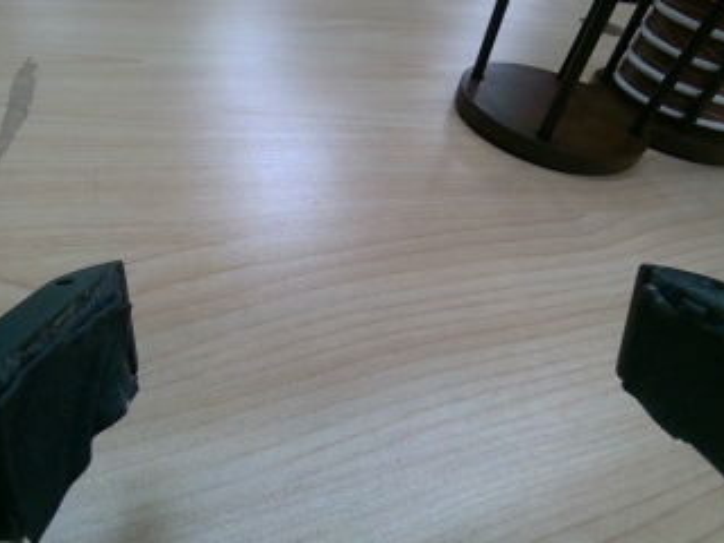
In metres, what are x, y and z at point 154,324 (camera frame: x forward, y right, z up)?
(0.140, -0.061, -0.016)

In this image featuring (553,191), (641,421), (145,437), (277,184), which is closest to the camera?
(145,437)

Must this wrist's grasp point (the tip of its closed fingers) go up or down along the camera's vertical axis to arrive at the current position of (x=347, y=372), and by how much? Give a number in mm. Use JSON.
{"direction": "down", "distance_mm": 22}

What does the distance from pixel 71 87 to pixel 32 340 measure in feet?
0.702

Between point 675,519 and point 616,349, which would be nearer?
point 675,519

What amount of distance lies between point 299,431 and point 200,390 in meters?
0.029

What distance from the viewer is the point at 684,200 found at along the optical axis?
0.263m

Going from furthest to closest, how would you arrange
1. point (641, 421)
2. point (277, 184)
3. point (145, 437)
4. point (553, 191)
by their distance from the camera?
point (553, 191), point (277, 184), point (641, 421), point (145, 437)

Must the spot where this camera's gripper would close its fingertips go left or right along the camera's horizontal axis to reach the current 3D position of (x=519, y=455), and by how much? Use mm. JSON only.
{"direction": "right", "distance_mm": 41}

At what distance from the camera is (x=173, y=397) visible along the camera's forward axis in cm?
12.6

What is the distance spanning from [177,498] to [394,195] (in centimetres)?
14.4

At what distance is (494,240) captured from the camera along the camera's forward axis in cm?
20.4

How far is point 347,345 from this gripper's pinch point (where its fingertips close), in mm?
39

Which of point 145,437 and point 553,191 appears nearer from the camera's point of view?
point 145,437

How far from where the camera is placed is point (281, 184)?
0.659ft

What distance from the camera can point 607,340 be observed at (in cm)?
17.5

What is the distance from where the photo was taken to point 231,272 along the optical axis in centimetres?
16.1

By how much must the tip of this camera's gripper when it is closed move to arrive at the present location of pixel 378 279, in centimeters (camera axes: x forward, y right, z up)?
(5.9, 0.5, 0.5)

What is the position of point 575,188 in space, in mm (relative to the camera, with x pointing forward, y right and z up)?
(247, 104, 40)

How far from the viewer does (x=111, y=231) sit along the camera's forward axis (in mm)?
162

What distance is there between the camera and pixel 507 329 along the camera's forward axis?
0.555 feet

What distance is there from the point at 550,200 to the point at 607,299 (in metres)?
0.062

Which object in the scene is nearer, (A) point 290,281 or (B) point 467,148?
(A) point 290,281

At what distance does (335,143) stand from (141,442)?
6.32 inches

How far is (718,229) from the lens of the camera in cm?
24.7

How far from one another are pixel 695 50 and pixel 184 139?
24.8 cm

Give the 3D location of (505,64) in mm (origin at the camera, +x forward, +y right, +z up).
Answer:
(316, 90, 130)
